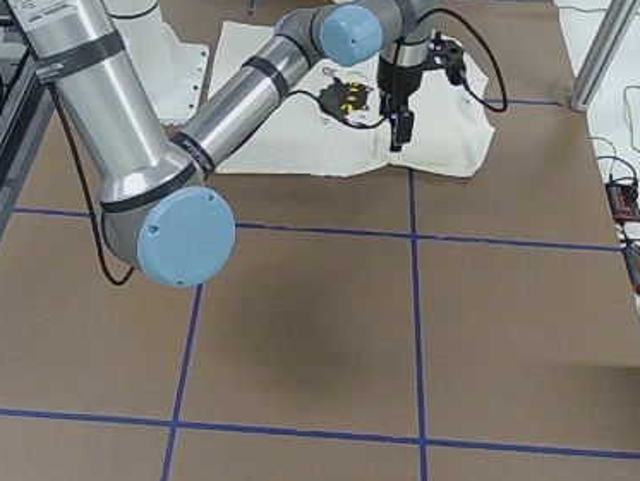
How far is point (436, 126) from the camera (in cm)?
140.4
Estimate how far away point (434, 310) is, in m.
1.144
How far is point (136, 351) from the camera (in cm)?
109.3
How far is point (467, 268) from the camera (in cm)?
119.3
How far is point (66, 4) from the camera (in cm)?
60.4
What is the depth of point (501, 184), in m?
1.314
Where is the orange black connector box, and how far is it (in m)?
(625, 203), 1.380 m
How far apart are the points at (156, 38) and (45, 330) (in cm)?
64.8
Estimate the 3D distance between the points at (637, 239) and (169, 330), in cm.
97.1
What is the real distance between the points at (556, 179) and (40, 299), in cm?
105.2
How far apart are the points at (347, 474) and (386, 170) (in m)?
0.632
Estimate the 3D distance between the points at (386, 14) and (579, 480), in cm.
74.9
